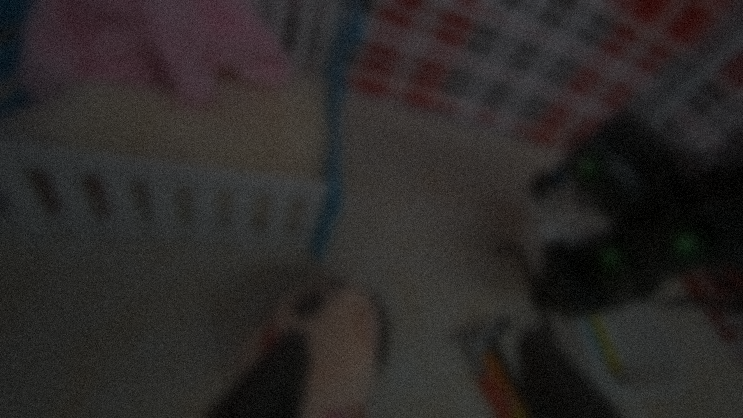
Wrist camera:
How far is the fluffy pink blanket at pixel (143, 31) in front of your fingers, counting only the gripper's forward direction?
23.3 centimeters

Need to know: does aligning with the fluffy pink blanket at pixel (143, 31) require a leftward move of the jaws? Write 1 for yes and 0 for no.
1

